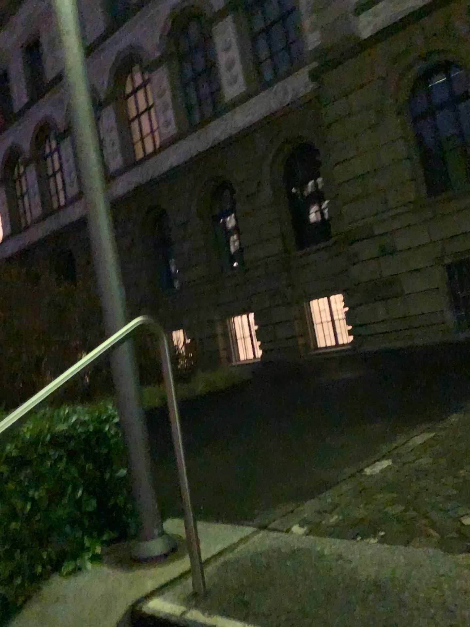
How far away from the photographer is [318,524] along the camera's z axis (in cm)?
227

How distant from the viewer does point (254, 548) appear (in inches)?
84.1

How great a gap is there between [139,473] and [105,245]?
3.39ft

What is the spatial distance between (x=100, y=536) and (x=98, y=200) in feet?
5.13

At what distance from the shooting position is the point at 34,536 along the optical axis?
2246 millimetres

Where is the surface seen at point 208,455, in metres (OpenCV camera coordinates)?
(-0.21, 1.23, 4.32)

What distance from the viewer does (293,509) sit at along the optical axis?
2533mm

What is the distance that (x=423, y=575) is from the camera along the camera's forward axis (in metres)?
1.67

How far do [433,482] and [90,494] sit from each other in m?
1.64

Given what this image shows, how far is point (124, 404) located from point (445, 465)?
5.51 ft

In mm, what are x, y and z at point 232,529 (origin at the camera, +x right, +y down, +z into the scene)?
(-6, 1029, 2414)

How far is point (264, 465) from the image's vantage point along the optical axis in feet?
11.8

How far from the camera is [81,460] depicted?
2506 mm

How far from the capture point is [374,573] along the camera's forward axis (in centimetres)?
175

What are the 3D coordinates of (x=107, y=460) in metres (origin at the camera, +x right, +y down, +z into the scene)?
(-0.62, 0.76, 2.58)

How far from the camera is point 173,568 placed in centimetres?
209
